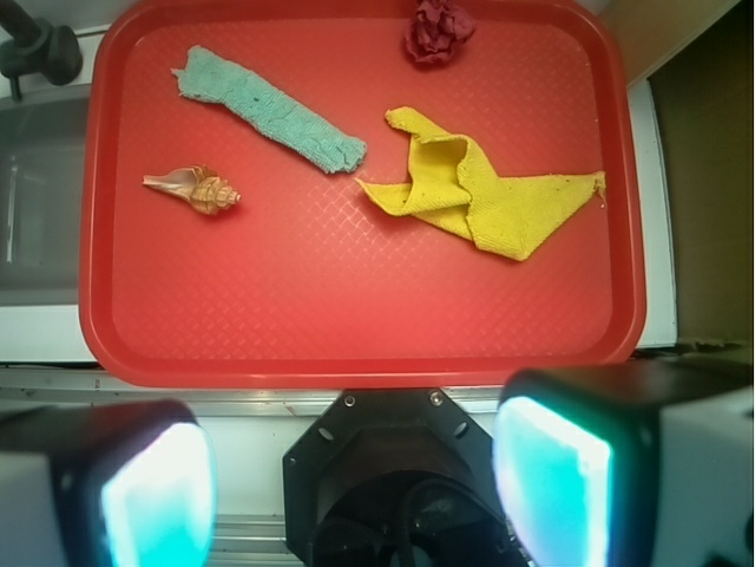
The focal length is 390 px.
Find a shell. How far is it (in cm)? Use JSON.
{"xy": [195, 188], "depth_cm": 25.5}
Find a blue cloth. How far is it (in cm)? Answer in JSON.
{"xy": [273, 109], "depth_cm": 27.3}
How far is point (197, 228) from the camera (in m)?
0.277
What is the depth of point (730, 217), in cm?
24.4
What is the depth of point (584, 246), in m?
0.284
